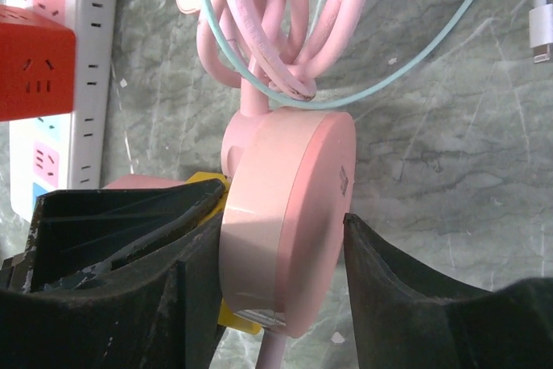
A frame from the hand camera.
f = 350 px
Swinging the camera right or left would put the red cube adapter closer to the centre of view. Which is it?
left
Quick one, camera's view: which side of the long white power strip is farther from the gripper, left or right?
left
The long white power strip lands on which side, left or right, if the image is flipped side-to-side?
right
